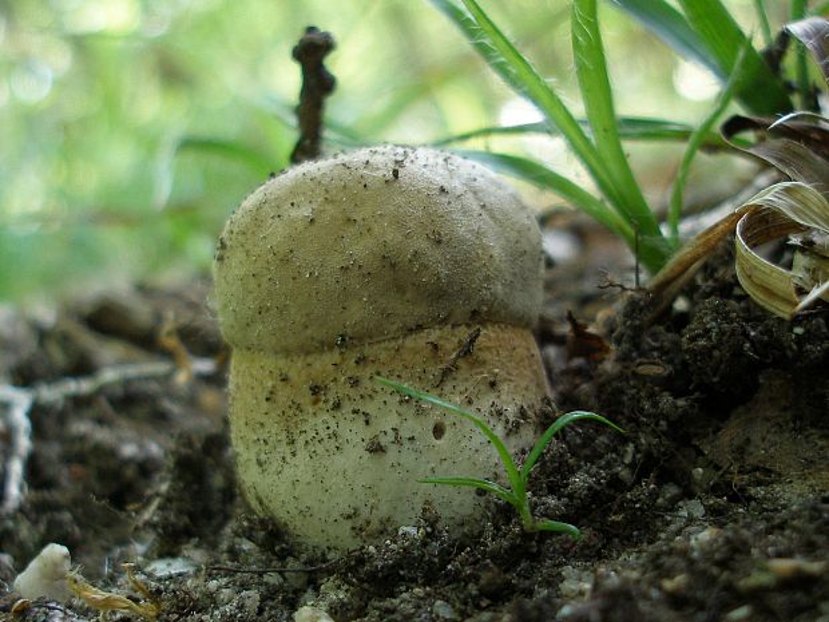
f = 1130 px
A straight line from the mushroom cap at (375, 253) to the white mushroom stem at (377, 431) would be 1 inch long.
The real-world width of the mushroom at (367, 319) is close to 2 inches.
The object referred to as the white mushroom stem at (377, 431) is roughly 2 inches long.
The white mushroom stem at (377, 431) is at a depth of 7 inches.
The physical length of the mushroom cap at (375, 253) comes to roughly 2 inches.
